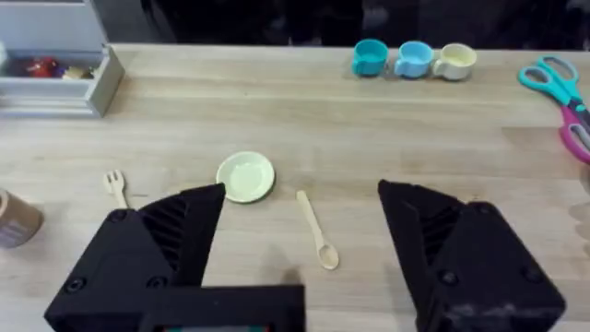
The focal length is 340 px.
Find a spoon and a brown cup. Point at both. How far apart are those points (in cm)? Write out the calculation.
Spoon: pixel (328, 258), depth ≈ 41.3 cm
Brown cup: pixel (21, 220), depth ≈ 41.3 cm
Offset across the image ≈ 38.0 cm
Depth offset = 41.3 - 41.3 = 0.0 cm
Distance = √(offset across the image² + depth offset²) = √(38.0² + 0.0²) = 38.0 cm
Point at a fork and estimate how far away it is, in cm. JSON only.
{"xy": [113, 179], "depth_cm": 47.7}
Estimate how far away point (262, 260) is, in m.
0.416
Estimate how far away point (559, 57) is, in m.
0.580
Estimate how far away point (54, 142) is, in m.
0.514
